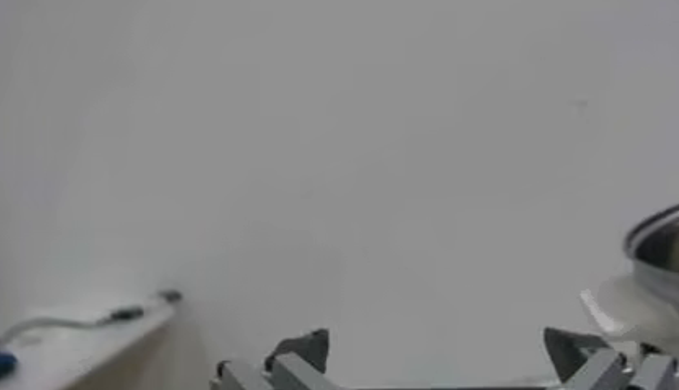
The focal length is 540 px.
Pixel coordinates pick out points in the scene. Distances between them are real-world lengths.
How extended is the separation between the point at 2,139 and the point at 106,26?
206mm

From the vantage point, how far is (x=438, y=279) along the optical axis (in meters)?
0.654

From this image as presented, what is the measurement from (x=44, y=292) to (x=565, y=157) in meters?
0.697

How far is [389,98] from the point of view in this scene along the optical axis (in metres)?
0.645

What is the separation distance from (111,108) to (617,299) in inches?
24.84

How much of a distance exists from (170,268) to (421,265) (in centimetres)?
32.6

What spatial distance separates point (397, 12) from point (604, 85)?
257 millimetres

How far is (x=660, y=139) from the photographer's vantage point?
585 millimetres

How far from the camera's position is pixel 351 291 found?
67.7 centimetres

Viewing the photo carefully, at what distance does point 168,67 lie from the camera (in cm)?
69.6

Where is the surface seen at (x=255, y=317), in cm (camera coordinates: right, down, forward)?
(-10.6, 15.8, 70.7)

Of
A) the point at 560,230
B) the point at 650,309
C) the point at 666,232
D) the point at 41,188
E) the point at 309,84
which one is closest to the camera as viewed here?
the point at 650,309

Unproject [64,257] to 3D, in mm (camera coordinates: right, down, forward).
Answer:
(-358, 82, 752)

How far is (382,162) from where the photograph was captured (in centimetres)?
65.4

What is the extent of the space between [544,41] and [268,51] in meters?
0.328

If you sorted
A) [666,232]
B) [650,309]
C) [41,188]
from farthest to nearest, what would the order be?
[41,188] > [666,232] > [650,309]

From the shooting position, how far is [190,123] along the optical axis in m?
0.699

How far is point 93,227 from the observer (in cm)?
74.0

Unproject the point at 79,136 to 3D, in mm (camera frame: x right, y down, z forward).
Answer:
(-327, -74, 730)

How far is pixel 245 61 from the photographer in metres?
0.676

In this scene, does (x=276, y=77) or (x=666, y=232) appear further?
(x=276, y=77)

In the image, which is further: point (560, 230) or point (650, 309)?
point (560, 230)
